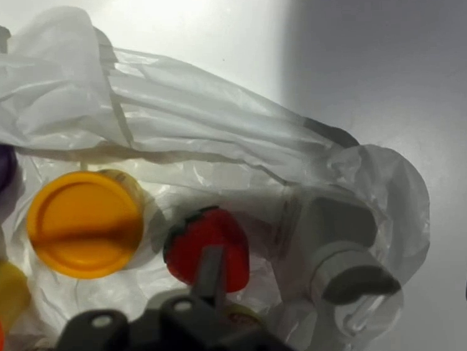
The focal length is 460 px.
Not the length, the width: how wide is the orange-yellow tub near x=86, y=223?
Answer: About 5.2 cm.
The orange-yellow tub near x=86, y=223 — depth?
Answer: About 21.2 cm.
